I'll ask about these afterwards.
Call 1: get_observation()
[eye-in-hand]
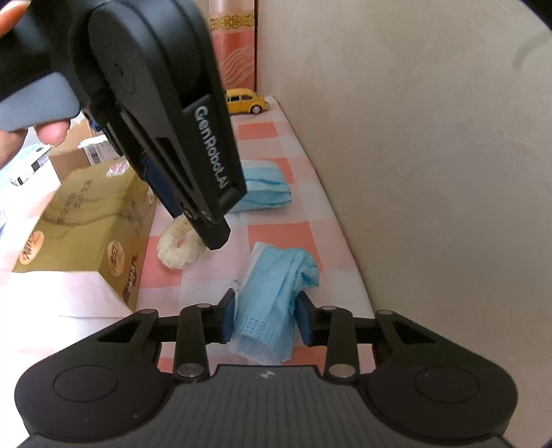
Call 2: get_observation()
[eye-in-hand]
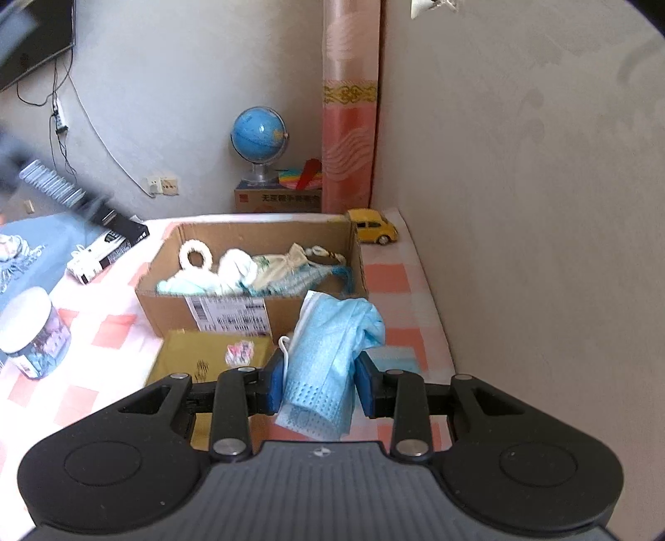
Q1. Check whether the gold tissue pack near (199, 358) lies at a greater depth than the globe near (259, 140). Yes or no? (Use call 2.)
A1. No

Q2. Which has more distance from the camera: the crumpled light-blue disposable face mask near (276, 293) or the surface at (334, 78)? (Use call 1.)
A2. The surface at (334, 78)

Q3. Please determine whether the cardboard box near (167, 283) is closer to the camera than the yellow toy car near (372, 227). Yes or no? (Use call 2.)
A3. Yes

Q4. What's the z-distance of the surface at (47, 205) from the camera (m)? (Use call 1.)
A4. 0.163 m

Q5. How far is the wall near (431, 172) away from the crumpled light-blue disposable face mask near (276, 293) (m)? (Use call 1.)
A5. 0.104 m

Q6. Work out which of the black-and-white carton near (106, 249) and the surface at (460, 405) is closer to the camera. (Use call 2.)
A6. The surface at (460, 405)

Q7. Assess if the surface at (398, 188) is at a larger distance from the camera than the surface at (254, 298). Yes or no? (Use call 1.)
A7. Yes

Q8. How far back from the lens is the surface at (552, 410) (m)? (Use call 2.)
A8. 0.140 m

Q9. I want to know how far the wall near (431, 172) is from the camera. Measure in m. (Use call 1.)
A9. 0.114 m

